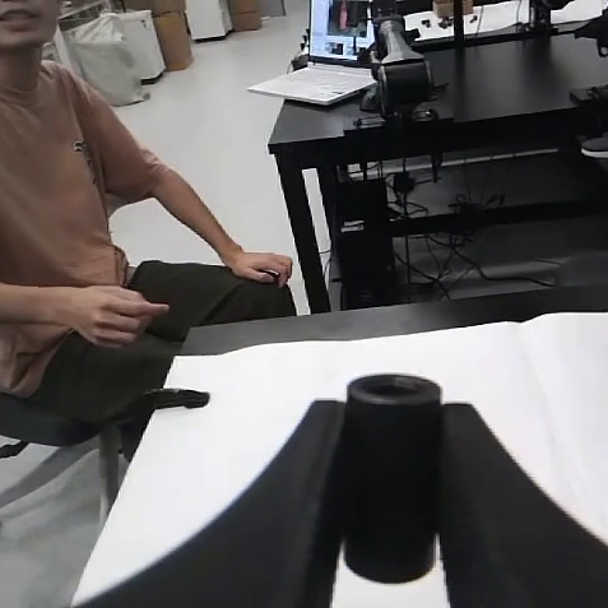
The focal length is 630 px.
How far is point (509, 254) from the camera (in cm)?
227.9
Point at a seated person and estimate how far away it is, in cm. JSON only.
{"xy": [54, 217], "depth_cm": 116.2}
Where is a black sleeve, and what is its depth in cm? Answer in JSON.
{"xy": [391, 478], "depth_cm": 10.6}
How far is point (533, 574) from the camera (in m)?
0.065
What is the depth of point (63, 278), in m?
1.192
